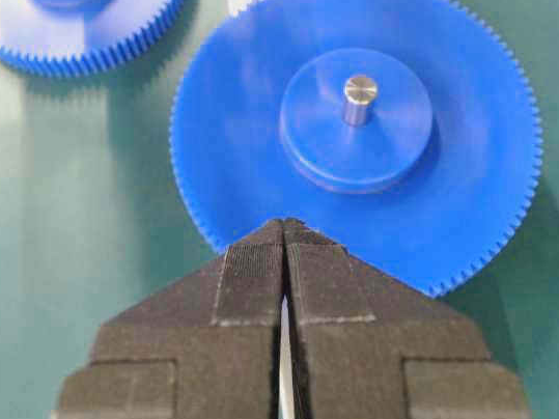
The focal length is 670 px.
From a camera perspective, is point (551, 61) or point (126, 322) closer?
point (126, 322)

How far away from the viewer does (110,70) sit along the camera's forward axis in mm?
319

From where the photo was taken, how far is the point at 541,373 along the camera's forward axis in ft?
0.883

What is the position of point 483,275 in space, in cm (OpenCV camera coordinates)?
(8.6, 2.8, 28.4)

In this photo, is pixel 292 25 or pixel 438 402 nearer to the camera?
pixel 438 402

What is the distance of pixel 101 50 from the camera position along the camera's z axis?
310 mm

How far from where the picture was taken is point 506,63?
268 mm

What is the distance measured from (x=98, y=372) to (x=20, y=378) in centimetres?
21.1

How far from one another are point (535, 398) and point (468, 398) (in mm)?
210

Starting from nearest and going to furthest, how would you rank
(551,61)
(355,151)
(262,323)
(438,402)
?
1. (438,402)
2. (262,323)
3. (355,151)
4. (551,61)

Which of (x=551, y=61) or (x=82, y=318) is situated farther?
(x=551, y=61)

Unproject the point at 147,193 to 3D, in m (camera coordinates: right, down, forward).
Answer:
(-0.058, -0.007, 0.297)

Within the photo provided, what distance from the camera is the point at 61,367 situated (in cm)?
27.2

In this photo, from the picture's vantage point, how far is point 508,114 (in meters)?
0.261

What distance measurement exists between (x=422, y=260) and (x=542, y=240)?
0.075m

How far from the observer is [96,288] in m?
0.283

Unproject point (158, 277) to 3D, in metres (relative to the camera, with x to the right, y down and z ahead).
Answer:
(-0.051, 0.029, 0.284)

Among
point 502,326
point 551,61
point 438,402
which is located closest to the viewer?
point 438,402

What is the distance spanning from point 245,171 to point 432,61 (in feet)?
0.288

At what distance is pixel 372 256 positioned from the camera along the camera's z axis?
246mm

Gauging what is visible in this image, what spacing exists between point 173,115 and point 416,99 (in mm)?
93

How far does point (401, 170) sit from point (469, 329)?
0.524ft

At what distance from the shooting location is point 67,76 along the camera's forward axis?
1.040 ft
